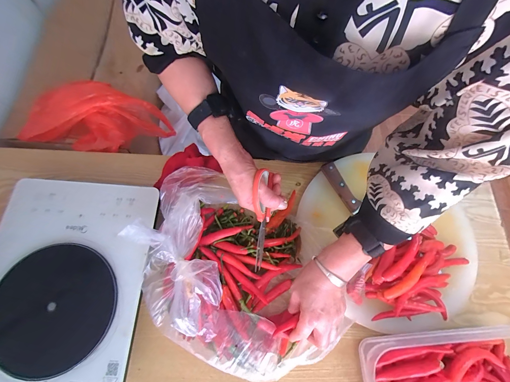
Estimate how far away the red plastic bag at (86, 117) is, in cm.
61.8
